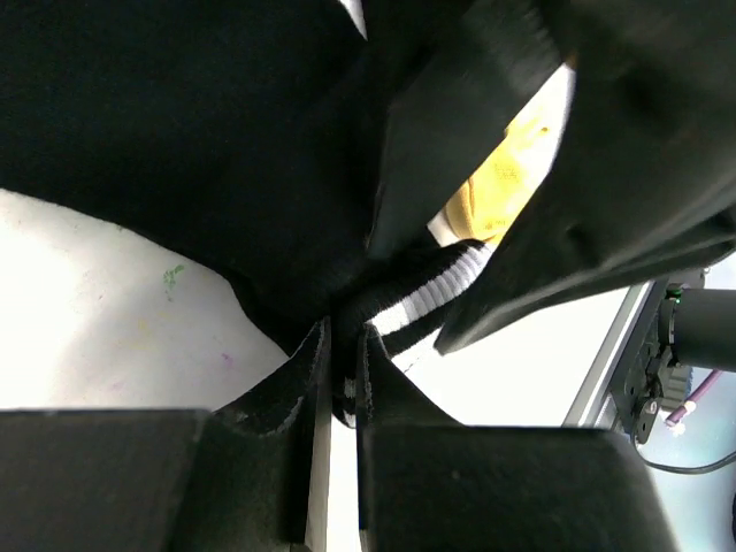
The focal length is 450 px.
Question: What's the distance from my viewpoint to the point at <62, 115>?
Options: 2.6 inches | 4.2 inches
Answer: 4.2 inches

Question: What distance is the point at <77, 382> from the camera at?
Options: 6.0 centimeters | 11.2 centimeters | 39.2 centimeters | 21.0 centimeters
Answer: 11.2 centimeters

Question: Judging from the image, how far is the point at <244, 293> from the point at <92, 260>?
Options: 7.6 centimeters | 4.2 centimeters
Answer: 4.2 centimeters

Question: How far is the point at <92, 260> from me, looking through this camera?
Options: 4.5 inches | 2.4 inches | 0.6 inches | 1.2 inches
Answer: 4.5 inches

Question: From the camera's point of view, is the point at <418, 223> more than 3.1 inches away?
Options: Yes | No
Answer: Yes

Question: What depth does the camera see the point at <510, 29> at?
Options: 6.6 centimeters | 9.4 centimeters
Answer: 9.4 centimeters

